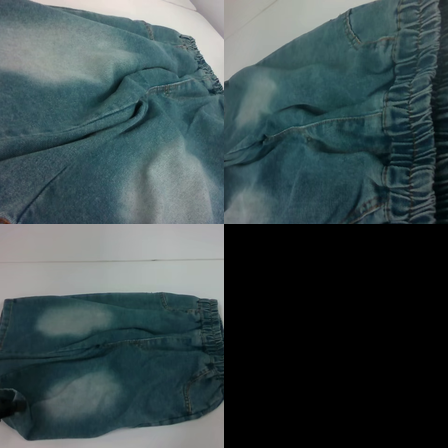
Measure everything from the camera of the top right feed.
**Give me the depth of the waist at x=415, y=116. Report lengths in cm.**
23.8 cm

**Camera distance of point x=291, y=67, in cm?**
41.8 cm

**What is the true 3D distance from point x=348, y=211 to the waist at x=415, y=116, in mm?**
109 mm

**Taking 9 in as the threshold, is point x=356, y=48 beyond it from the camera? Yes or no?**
yes

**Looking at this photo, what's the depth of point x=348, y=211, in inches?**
10.6 in

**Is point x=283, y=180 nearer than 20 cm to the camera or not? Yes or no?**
no

